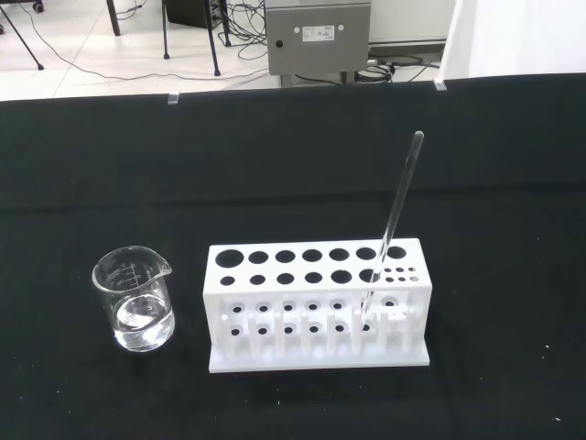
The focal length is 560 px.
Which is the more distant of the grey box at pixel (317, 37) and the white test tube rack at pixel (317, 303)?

The grey box

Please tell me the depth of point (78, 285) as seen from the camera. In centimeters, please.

69.1 cm

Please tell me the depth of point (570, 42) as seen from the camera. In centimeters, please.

121.7 cm

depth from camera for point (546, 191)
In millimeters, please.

808 mm

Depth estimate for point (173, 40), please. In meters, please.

3.104 m

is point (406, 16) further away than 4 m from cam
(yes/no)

No

